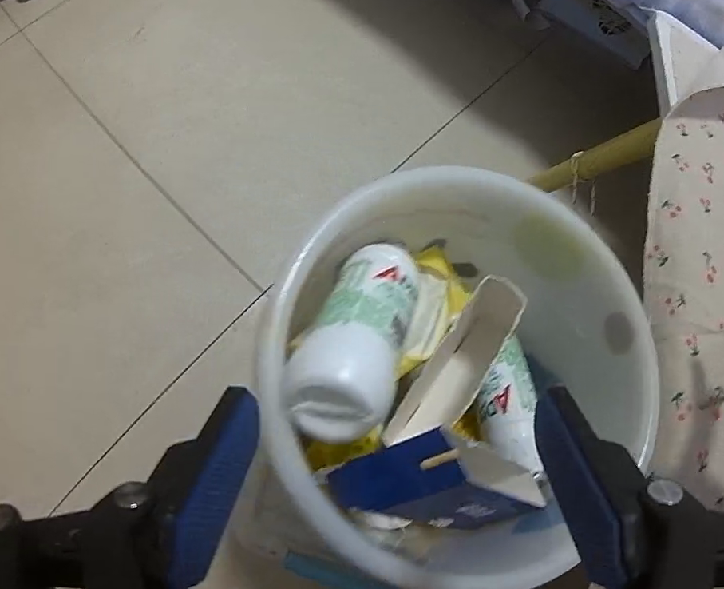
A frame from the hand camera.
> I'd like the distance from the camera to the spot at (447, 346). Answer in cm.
21.3 centimetres
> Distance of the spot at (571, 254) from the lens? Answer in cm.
23.0 centimetres
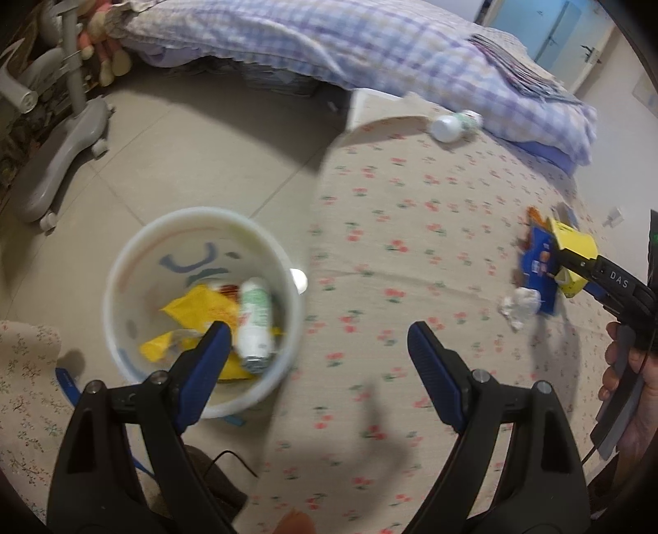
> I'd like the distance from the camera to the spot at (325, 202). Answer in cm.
23.3 centimetres
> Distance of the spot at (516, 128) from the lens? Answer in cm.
27.6 centimetres
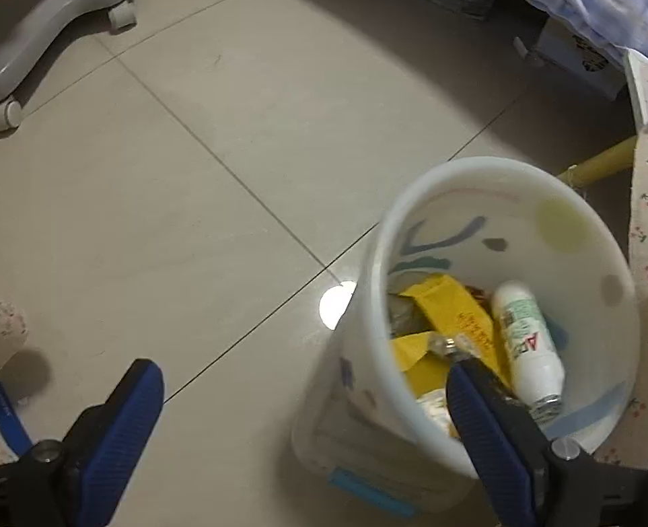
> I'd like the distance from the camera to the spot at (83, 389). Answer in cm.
43.7 centimetres
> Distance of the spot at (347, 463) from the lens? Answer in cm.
32.9 centimetres
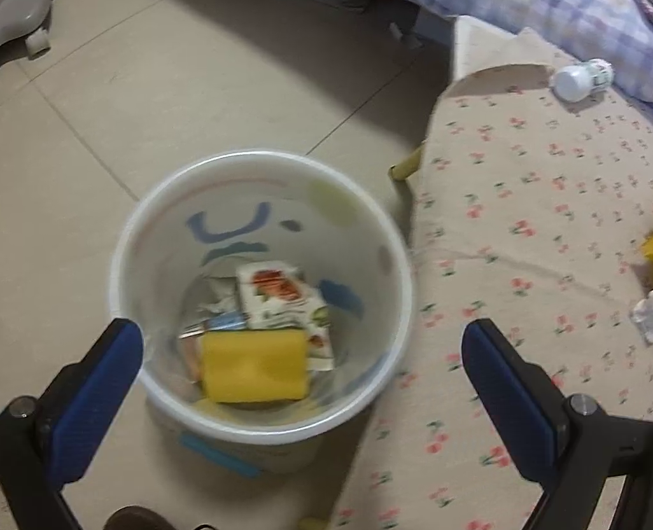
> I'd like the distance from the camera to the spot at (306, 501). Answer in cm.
44.9 centimetres
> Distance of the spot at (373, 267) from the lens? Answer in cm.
27.6 centimetres
